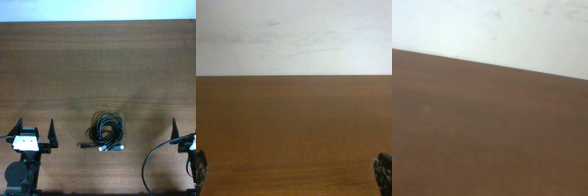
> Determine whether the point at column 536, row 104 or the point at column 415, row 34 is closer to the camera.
point at column 536, row 104
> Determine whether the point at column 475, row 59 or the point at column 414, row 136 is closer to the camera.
point at column 414, row 136
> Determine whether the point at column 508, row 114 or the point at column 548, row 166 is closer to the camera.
point at column 548, row 166
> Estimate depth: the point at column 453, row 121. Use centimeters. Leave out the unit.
44.7
